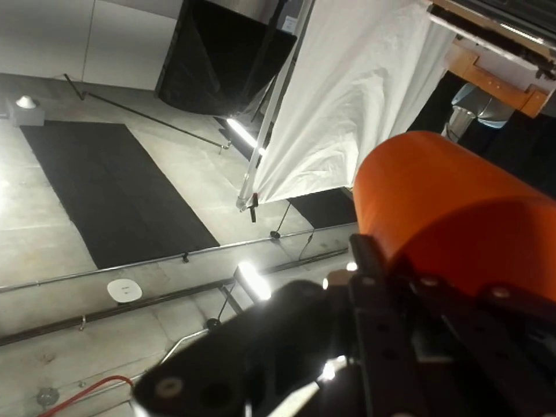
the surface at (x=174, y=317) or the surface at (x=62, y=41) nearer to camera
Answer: the surface at (x=174, y=317)
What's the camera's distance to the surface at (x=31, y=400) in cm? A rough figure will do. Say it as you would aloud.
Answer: two hundred thirty-six centimetres
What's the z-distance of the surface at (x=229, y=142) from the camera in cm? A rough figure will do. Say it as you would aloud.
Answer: five hundred thirty-five centimetres
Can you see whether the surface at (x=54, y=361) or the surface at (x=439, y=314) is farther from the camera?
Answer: the surface at (x=54, y=361)
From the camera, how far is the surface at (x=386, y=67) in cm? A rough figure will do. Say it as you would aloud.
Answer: two hundred eighteen centimetres
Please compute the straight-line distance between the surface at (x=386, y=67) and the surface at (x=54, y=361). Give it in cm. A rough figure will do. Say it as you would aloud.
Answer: two hundred fifty-two centimetres
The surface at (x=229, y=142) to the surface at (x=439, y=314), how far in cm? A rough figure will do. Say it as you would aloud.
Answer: five hundred thirty-six centimetres
